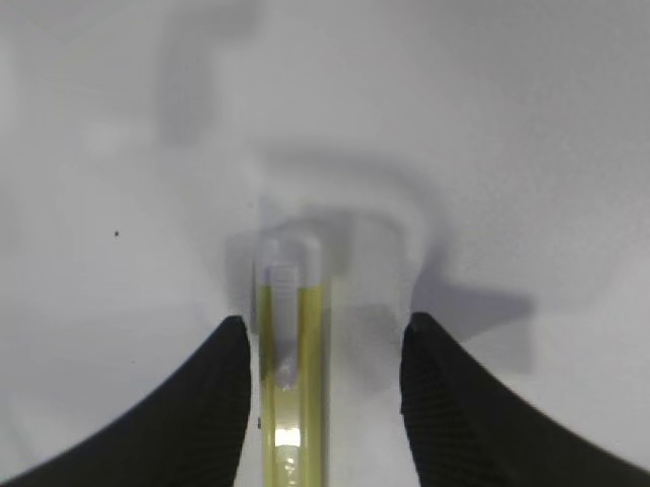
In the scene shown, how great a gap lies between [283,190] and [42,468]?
77mm

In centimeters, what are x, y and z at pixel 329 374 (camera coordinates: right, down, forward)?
(0.1, 4.0, 13.2)

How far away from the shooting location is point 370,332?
5.05 inches

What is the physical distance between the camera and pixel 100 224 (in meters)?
0.135

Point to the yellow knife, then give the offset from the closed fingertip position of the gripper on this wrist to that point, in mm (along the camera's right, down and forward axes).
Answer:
[290,386], offset (-8, 16, 7)

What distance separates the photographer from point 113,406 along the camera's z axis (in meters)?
0.145

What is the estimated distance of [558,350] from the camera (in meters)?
0.121

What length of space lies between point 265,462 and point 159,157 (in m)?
0.086

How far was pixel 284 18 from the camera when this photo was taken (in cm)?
11.7

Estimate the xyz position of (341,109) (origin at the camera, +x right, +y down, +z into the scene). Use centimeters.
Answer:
(0.4, -2.7, 11.9)

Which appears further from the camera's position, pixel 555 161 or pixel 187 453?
pixel 555 161

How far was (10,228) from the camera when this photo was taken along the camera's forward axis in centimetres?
13.9

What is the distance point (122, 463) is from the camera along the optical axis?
0.064 meters

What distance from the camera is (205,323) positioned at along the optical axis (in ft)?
0.444

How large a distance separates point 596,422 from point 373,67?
10.2cm

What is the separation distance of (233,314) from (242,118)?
0.169ft

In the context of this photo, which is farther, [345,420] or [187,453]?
[345,420]
